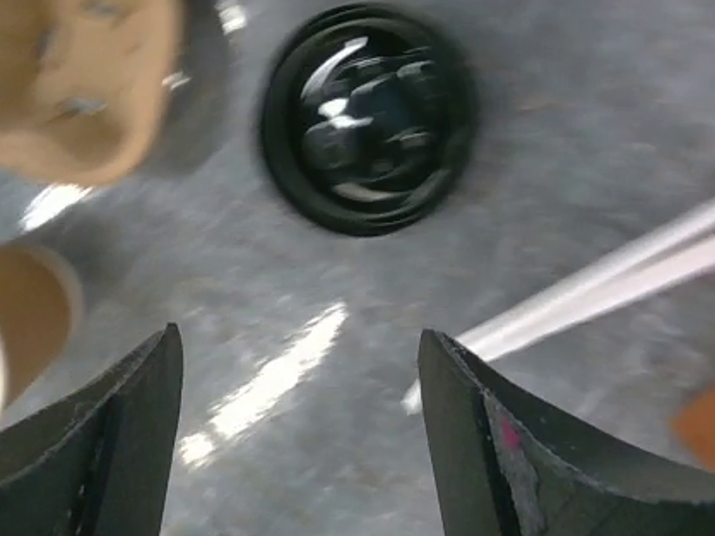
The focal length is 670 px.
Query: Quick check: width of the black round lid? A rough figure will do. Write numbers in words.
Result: nine centimetres
